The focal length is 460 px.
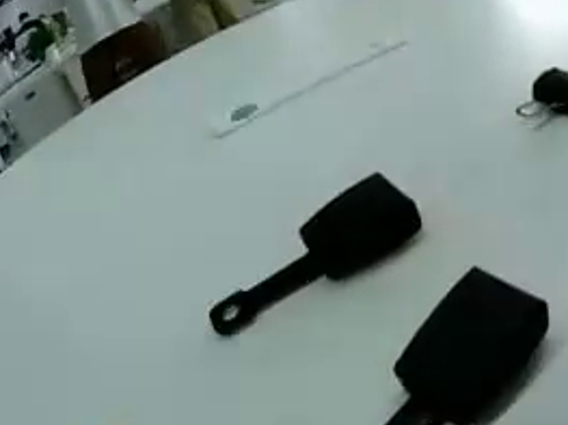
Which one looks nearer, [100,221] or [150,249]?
[150,249]

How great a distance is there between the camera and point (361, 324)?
275mm

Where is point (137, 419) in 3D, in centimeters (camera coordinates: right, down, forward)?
(-10.6, 13.5, 27.8)

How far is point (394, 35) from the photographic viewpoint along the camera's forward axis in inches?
27.64

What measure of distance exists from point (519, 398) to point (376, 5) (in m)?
0.895

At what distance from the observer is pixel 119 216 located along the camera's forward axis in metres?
0.509

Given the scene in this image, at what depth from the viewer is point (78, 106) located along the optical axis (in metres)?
2.803

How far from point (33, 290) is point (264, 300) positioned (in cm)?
31.5

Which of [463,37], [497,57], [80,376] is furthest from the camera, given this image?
[463,37]

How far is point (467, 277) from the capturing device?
0.234m

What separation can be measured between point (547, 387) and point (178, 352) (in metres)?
0.242

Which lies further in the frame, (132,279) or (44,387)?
(132,279)

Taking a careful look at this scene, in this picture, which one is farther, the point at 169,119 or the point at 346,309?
the point at 169,119

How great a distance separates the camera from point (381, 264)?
0.310 meters

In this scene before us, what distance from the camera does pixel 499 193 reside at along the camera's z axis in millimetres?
323

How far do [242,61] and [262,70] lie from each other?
10.7cm

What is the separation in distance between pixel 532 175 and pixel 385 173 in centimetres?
12.8

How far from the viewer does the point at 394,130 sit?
0.447 meters

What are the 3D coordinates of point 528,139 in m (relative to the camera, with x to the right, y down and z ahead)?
(0.215, -0.068, 0.364)

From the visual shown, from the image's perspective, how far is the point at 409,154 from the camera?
1.332ft

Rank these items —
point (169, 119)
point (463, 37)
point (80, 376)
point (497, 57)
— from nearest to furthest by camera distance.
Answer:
point (80, 376) → point (497, 57) → point (463, 37) → point (169, 119)

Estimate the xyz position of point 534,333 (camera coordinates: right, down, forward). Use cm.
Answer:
(12.3, 6.2, 19.8)

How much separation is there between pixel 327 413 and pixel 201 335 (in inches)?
4.64
